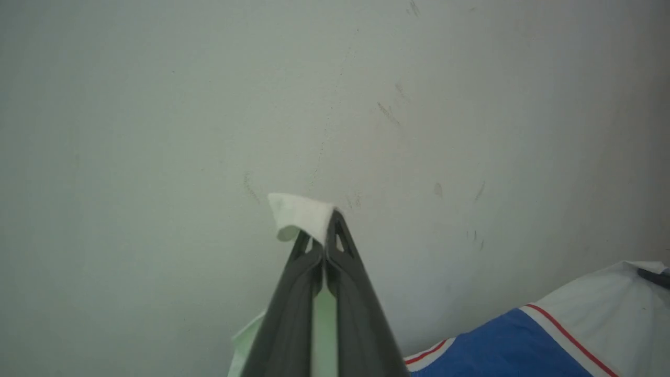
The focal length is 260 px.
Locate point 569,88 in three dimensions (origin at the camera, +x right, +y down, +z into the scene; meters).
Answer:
(0.326, -0.156, 0.340)

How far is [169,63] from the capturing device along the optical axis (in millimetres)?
198

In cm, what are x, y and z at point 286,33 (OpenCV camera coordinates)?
(-4.2, -14.4, 21.8)

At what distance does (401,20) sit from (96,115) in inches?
10.99

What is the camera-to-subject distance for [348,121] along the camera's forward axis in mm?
255

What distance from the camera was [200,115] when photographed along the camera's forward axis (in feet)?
0.70

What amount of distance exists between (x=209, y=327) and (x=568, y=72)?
54.9cm

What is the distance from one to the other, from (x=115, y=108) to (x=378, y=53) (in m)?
0.23

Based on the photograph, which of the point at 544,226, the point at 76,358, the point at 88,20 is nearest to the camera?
the point at 88,20

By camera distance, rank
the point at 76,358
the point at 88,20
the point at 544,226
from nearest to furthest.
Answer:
the point at 88,20 → the point at 76,358 → the point at 544,226

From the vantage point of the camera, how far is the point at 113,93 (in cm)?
19.2

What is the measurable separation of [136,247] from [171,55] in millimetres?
167

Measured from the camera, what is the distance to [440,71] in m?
0.27

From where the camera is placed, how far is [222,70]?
8.31 inches

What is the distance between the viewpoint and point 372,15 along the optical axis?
236 mm

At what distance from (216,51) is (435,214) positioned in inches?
11.29

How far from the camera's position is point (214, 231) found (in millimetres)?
243

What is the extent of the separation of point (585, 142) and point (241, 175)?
50.1 cm

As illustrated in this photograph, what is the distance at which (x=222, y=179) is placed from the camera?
233mm

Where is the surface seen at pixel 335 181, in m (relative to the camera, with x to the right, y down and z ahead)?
(0.001, -0.020, 0.267)

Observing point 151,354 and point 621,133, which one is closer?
point 151,354

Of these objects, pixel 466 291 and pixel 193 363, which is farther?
pixel 466 291

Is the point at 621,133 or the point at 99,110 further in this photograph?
the point at 621,133
